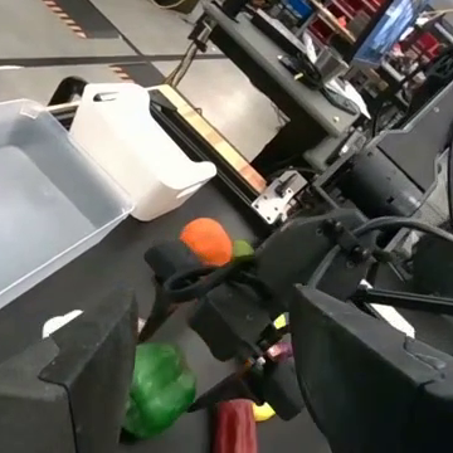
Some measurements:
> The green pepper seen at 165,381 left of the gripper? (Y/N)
Y
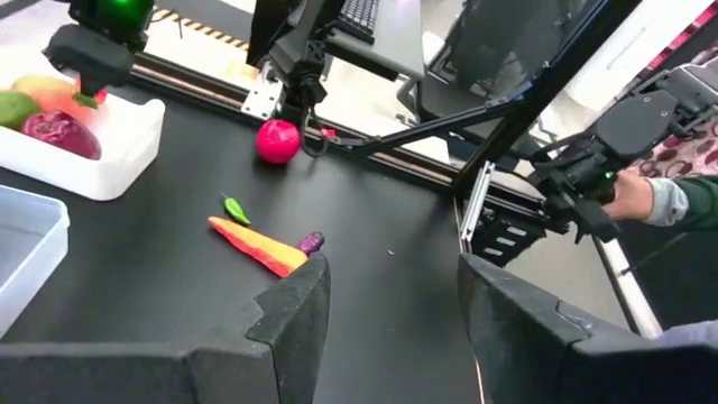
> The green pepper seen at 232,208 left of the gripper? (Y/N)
Y
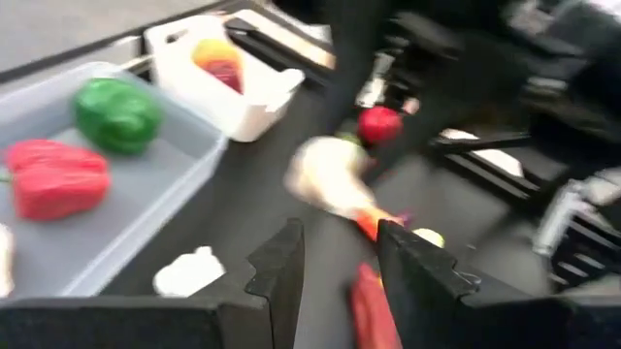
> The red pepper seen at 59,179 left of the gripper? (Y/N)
Y
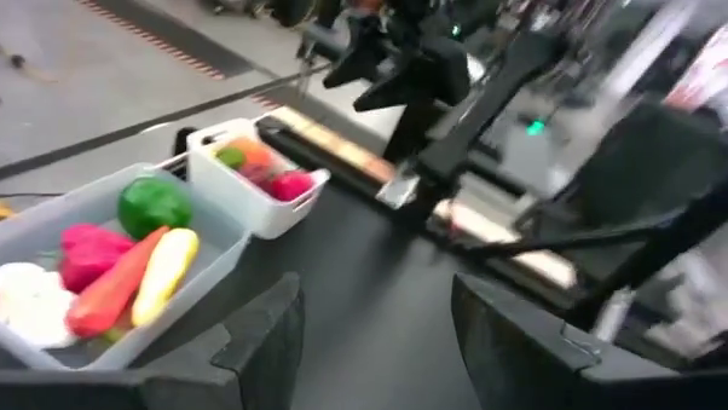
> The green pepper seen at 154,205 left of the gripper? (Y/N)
Y
